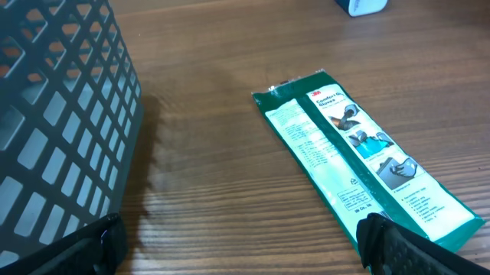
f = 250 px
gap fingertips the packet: 24.8 cm
